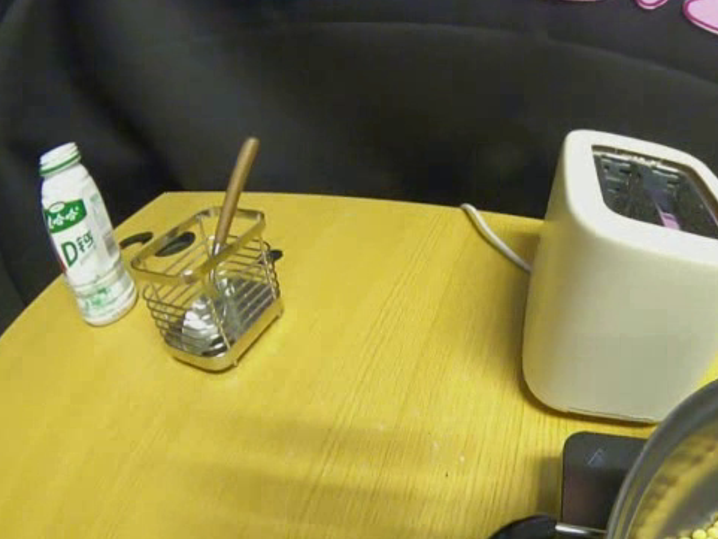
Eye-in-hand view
Q1. Compute the depth of the white toaster at pixel (638,272) in camera coordinates. In inches, please.
A1. About 8.0 inches.

Q2. Compute the depth of the spot at (197,164) in camera coordinates. In inches, please.
A2. About 28.3 inches.

Q3. Compute the depth of the spot at (457,471) in camera coordinates. In inches, please.
A3. About 10.2 inches.

Q4. Compute the depth of the light wooden table at pixel (194,490) in camera coordinates. In inches, please.
A4. About 10.6 inches.

Q5. Compute the depth of the spot at (226,179) in camera coordinates. In inches, please.
A5. About 28.5 inches.

Q6. Compute the depth of the spot at (226,511) in camera coordinates. In inches, please.
A6. About 10.0 inches.

Q7. depth of the spot at (290,214)
In inches, please.
A7. About 23.7 inches from the camera.

